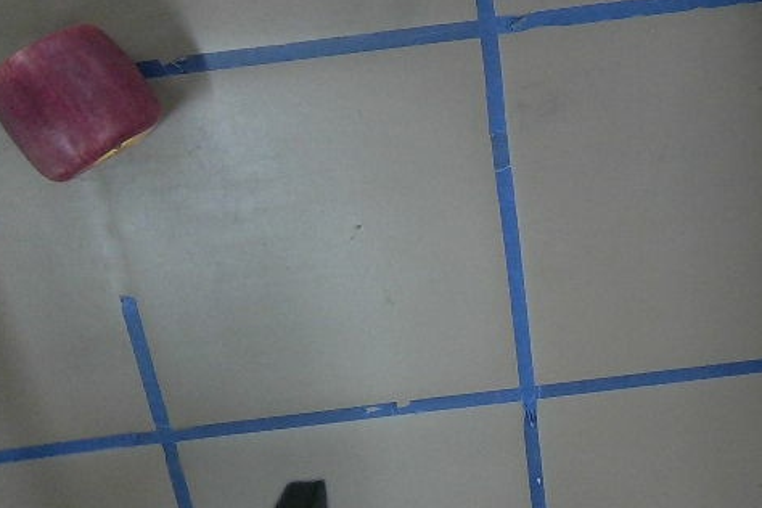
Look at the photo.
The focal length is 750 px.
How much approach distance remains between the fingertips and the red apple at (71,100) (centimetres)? 23.1 cm
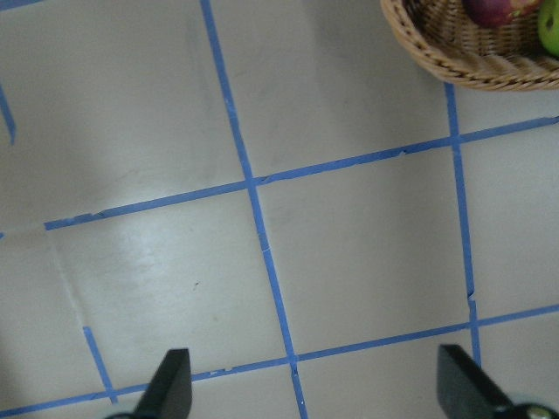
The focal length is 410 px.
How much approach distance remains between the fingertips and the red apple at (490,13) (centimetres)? 27.7 cm
